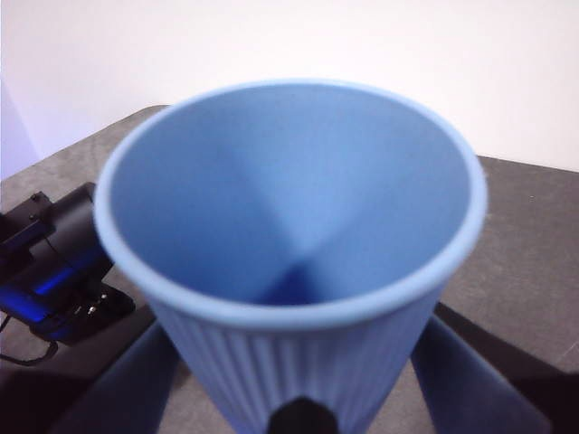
Report the point-to-point distance between the dark table at (520, 235) and the blue ribbed cup at (289, 226).
[A] 287 millimetres
[B] 570 millimetres
Answer: [B] 570 millimetres
What depth would a depth sensor at the camera report for pixel (549, 347)?
[A] 308 millimetres
[B] 448 millimetres
Answer: [B] 448 millimetres
Estimate the camera's range to the dark table at (520, 235).
[A] 597 millimetres
[B] 1747 millimetres
[C] 2987 millimetres
[D] 1021 millimetres
Answer: [A] 597 millimetres
Which one's further back, pixel (204, 345) or the blue ribbed cup at (289, 226)?
[A] pixel (204, 345)
[B] the blue ribbed cup at (289, 226)
Answer: [B] the blue ribbed cup at (289, 226)
What depth would a depth sensor at the camera report for pixel (330, 132)?
[A] 55 millimetres
[B] 110 millimetres
Answer: [B] 110 millimetres
Measure the straight-line distance from pixel (509, 142) to pixel (330, 132).
[A] 359 millimetres
[B] 177 millimetres
[C] 729 millimetres
Answer: [C] 729 millimetres
please estimate depth for pixel (430, 94)
[A] 493 millimetres
[B] 735 millimetres
Answer: [B] 735 millimetres
